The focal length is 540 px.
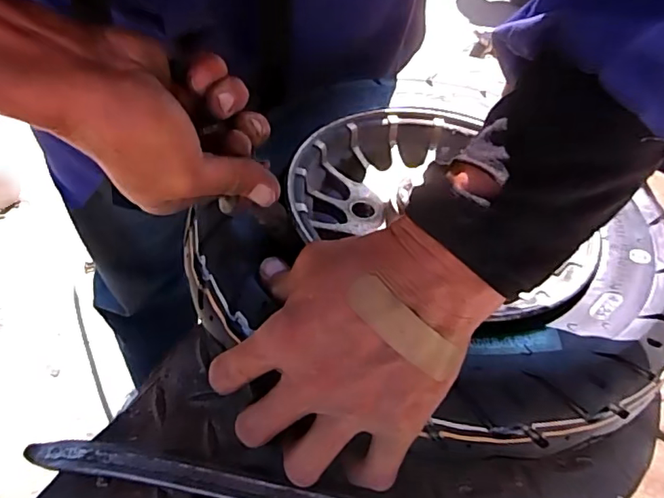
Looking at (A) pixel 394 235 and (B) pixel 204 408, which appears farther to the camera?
(B) pixel 204 408

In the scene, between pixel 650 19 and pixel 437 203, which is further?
pixel 437 203

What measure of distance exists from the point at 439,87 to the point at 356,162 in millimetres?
112

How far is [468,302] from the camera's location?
263mm

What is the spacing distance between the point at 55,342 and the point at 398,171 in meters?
0.99

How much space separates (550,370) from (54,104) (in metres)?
0.29

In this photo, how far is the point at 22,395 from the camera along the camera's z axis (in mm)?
1044

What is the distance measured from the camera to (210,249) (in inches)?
13.63

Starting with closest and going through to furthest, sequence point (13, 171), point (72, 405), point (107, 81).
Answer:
point (107, 81)
point (72, 405)
point (13, 171)

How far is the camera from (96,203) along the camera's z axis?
0.67m

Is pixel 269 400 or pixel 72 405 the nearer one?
pixel 269 400

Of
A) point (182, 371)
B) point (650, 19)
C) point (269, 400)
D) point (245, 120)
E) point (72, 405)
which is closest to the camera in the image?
point (650, 19)

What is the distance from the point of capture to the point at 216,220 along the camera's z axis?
1.178 ft

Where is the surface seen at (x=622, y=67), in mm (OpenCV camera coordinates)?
(107, -68, 208)

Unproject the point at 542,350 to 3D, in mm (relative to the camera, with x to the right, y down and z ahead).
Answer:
(118, 57, 316)

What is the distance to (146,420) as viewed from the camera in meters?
0.32

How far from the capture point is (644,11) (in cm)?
20.2

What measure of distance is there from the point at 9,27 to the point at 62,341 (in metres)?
1.06

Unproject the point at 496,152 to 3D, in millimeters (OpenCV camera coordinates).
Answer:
(72, -43, 242)

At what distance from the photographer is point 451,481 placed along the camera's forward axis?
32.8 cm

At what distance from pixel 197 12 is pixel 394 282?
0.27 meters

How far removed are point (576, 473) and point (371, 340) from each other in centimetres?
18.0

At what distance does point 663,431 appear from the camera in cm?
37.9
